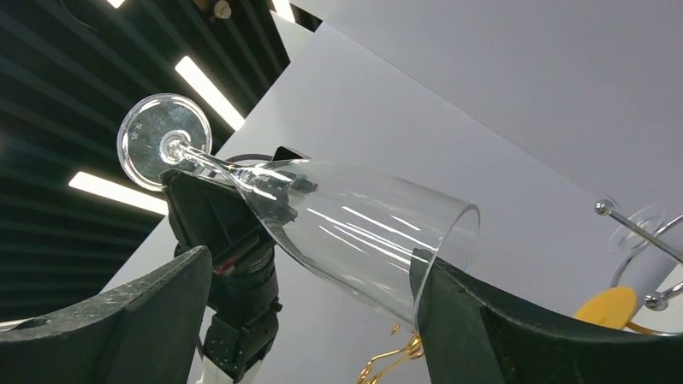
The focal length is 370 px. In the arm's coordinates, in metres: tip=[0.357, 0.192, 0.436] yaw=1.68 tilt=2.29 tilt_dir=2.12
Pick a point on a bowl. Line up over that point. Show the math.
Bowl: pixel (352, 226)
Going straight down, the gripper lands at: (326, 265)
Error right in the image ≈ 0.017 m
Error up in the image ≈ -0.008 m (measured parallel to the ground, though from here the point appears above the landing spot)
Image right, in the arm's axes = (cos(yaw), sin(yaw)) = (cos(1.68), sin(1.68)) = (-0.109, 0.994)
Image up, in the arm's axes = (-sin(yaw), cos(yaw)) = (-0.994, -0.109)
Move = error right × image right + error up × image up = 0.017 × (-0.109, 0.994) + (-0.008) × (-0.994, -0.109) = (0.006, 0.018) m
Goal = tip + move = (0.357, 0.192) + (0.006, 0.018) = (0.363, 0.210) m
Distance to move = √(0.006² + 0.018²) = 0.019 m
Lined up already (within 0.02 m)? 0.019 < 0.02, so yes
